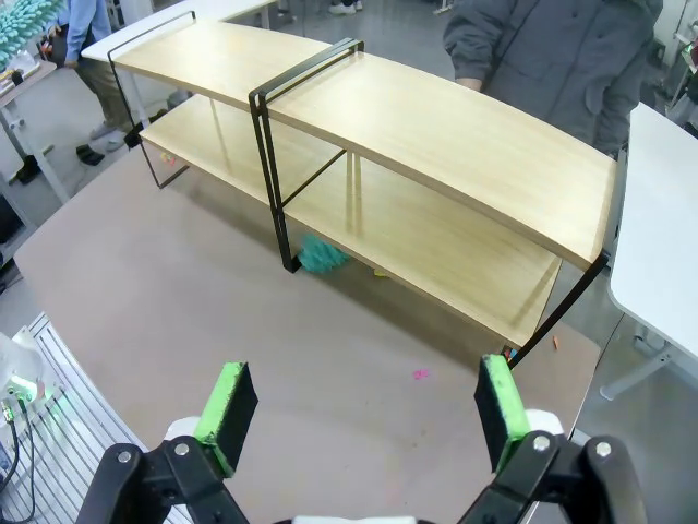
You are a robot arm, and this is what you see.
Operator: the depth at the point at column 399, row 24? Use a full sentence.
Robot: From where the picture was taken, the point at column 399, row 24 is about 3.316 m away.
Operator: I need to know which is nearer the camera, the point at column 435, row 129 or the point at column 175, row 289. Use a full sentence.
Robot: Weighing the point at column 435, row 129 against the point at column 175, row 289 for camera distance, the nearer is the point at column 435, row 129.
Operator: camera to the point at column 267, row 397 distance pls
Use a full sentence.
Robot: In camera coordinates, the point at column 267, row 397 has a depth of 0.577 m.
